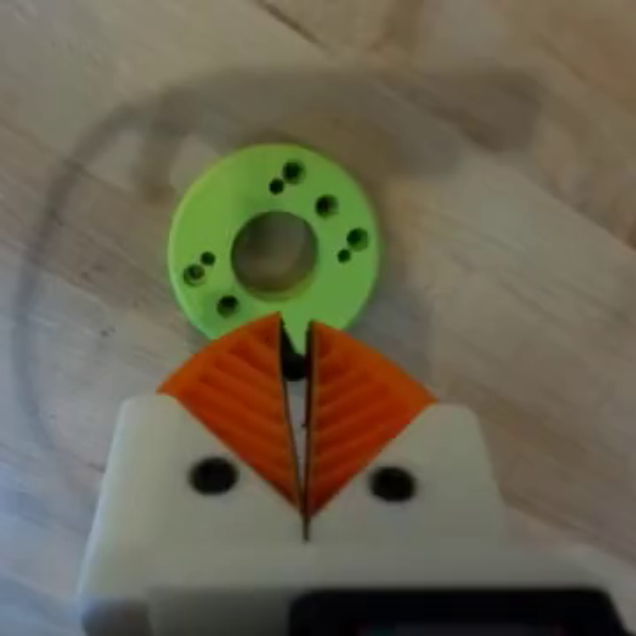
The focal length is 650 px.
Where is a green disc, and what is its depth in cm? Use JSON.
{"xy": [272, 177], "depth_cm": 25.4}
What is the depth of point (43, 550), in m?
0.307
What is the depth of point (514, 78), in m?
0.273
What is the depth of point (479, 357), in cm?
30.8
